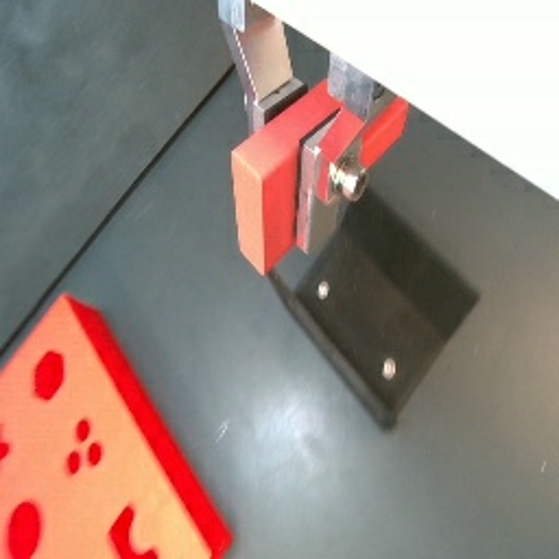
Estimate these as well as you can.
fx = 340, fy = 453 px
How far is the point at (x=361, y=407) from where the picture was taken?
Around 29.0 cm

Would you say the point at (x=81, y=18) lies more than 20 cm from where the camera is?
Yep

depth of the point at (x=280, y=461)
Around 29.4 cm

